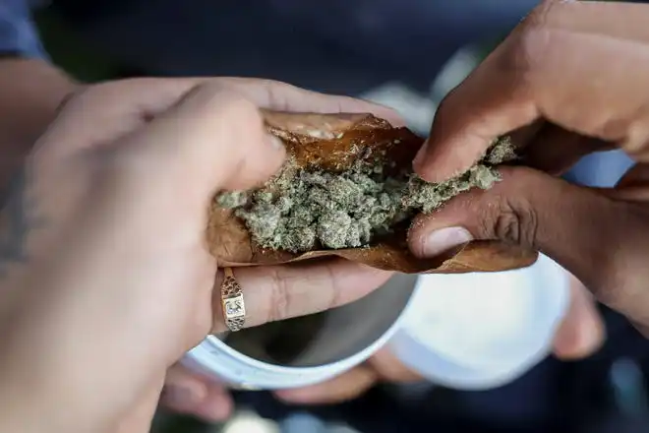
The object referred to as the gold ring is roughly 0.7 inches long.
The white plastic lid lies at roughly 16.5 inches from the camera.
Side to side, the width of the tobacco leaf wrap at pixel (339,155) is about 1.6 inches.
Given the tobacco leaf wrap at pixel (339,155) and the white plastic container at pixel (305,343), the farther one from the lens is the white plastic container.
